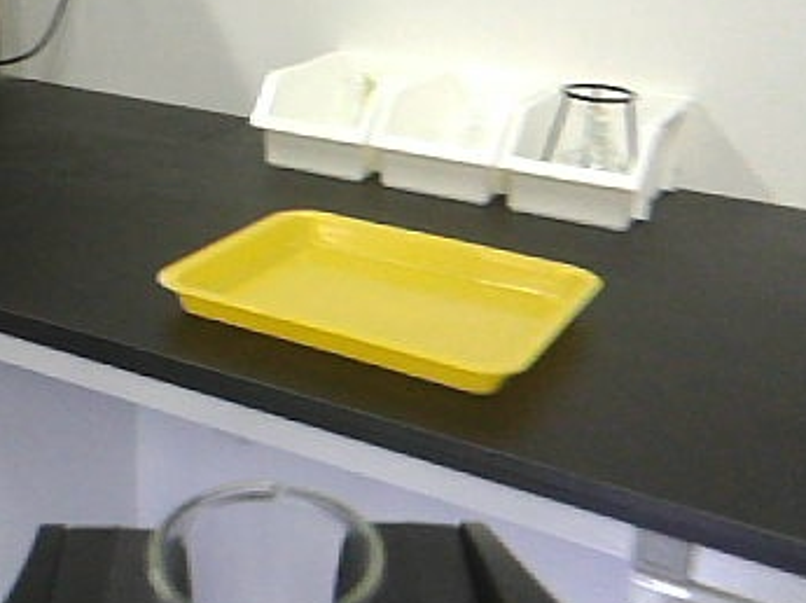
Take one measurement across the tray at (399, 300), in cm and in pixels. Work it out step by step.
Real span ~ 34.1 cm
Edge pixels: (193, 253), (555, 336)
Span in pixels = sqrt((555 - 193)**2 + (336 - 253)**2) = 371 px
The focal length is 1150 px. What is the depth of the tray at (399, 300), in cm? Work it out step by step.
Depth = focal length * real span / span in pixels = 1150 * 34.1 / 371 = 105.7 cm
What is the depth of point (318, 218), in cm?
119.8
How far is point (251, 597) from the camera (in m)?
0.106
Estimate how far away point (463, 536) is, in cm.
11.5
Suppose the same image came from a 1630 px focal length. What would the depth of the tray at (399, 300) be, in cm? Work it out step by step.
Depth = focal length * real span / span in pixels = 1630 * 34.1 / 371 = 149.8 cm
